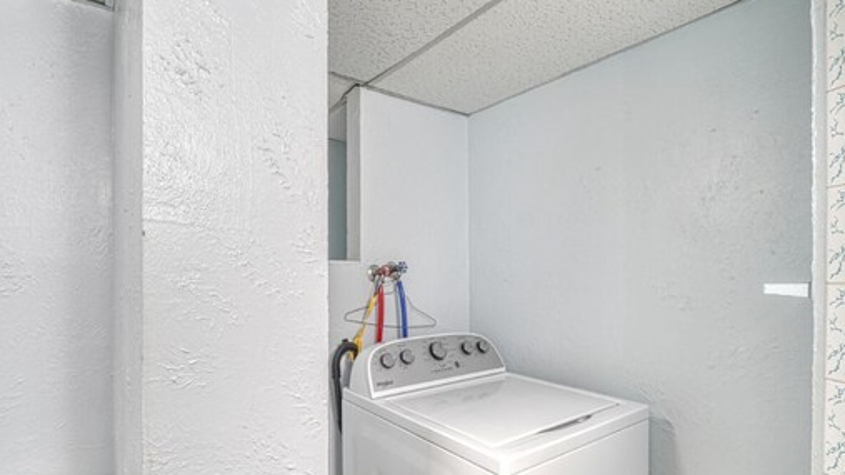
**Question:** Would the black water hose make it through a 1 cm-wide passage?
**Answer:** no

**Question:** I want to know how far the black water hose at <339, 377> is from the washer machine top at <480, 404>.
**Answer:** about 50 cm

**Question:** Give me a length estimate for the wire clothes hanger.
**Answer:** about 37 cm

**Question:** Estimate how far from the lens the black water hose is.
**Answer:** about 168 cm

